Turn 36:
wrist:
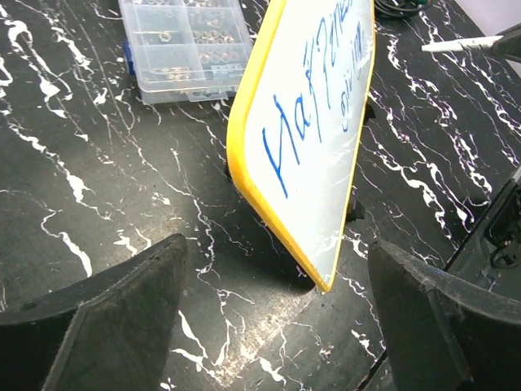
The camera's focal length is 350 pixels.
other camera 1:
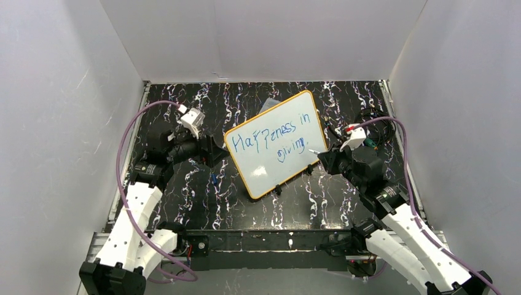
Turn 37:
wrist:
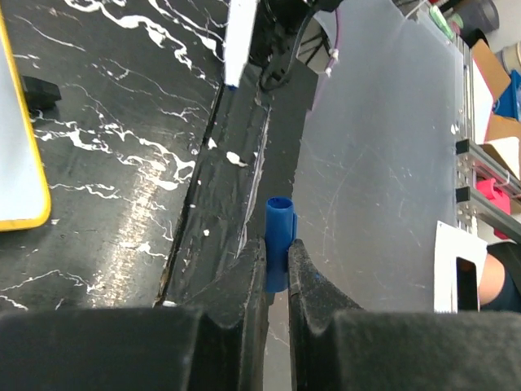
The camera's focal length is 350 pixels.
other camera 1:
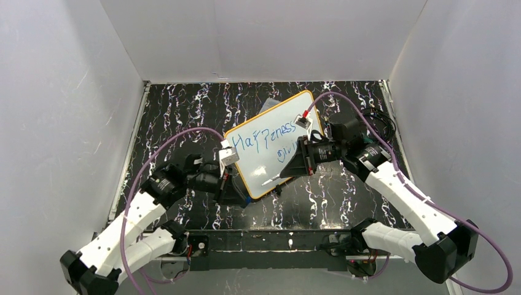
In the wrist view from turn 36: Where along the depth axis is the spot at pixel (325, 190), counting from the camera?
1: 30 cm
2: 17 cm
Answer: 1: 30 cm
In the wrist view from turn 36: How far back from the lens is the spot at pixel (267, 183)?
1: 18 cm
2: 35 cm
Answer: 1: 18 cm
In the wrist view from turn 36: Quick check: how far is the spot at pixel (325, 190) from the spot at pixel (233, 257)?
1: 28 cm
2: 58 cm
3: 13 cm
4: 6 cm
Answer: 3: 13 cm
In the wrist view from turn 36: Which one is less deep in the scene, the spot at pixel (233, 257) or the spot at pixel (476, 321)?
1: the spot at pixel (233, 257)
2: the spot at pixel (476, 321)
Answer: 2: the spot at pixel (476, 321)
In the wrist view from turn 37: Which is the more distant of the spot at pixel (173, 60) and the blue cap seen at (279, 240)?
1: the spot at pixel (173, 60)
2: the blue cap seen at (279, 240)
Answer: 1: the spot at pixel (173, 60)
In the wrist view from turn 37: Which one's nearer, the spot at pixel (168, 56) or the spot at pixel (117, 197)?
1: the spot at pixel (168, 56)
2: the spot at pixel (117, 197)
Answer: 2: the spot at pixel (117, 197)
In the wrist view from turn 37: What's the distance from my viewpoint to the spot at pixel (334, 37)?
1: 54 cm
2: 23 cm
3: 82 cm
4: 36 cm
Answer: 1: 54 cm
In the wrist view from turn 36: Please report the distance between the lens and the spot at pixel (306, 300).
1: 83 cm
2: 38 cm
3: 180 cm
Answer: 2: 38 cm
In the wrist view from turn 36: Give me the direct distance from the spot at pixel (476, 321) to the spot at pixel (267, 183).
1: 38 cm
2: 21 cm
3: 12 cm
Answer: 3: 12 cm
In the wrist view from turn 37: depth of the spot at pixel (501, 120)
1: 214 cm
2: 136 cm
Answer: 2: 136 cm
